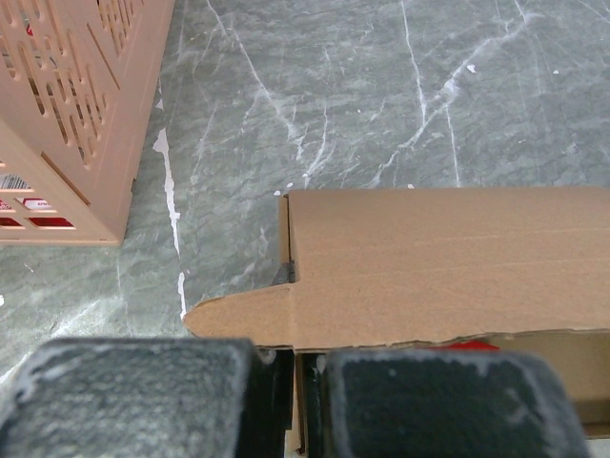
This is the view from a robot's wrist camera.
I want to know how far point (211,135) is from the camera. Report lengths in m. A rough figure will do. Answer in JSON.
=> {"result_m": 0.27}
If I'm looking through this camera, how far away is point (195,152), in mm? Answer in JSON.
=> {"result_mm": 263}
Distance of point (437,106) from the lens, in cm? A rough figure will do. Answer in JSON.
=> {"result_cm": 30}
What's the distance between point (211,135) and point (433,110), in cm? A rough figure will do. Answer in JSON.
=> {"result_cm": 17}
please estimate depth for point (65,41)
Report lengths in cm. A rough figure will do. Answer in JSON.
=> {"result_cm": 17}
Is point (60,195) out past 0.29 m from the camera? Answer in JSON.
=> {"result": false}
